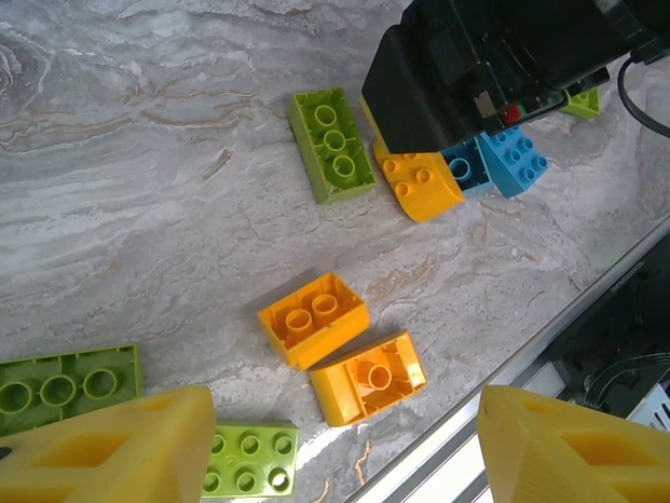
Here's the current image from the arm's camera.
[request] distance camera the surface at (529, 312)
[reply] 29.0 cm
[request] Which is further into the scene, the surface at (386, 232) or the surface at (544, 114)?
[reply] The surface at (386, 232)
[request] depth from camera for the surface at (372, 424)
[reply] 24.1 cm
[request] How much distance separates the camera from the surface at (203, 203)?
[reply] 23.6 cm
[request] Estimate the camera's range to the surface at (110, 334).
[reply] 20.9 cm
